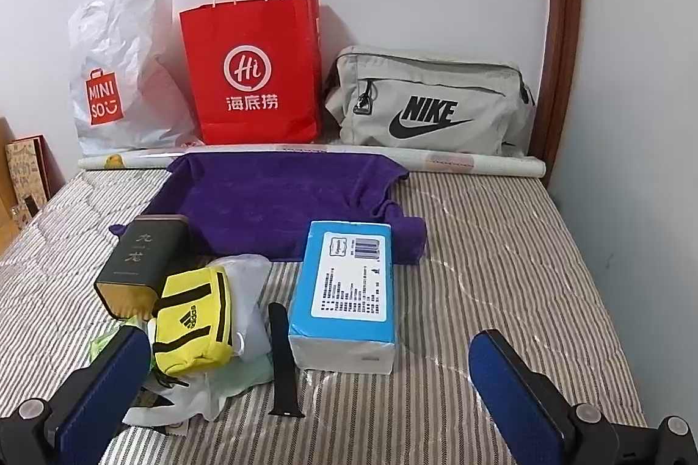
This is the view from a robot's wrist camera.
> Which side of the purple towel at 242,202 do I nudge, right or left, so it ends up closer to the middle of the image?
left
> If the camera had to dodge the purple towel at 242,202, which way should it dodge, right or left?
right
